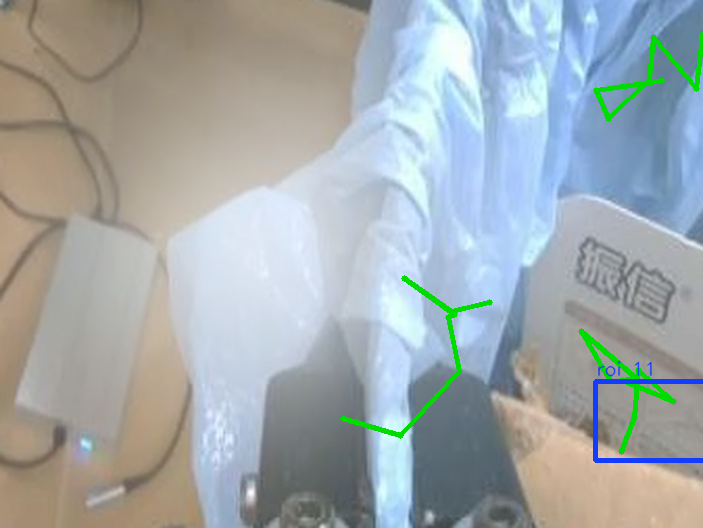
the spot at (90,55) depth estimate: 1.18 metres
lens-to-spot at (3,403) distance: 0.86 metres
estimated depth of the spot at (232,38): 1.35 metres
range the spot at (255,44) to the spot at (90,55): 0.32 metres
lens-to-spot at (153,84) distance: 1.21 metres
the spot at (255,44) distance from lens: 1.36 metres
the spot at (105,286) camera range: 0.95 metres
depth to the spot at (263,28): 1.40 metres
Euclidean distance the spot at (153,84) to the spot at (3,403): 0.53 metres
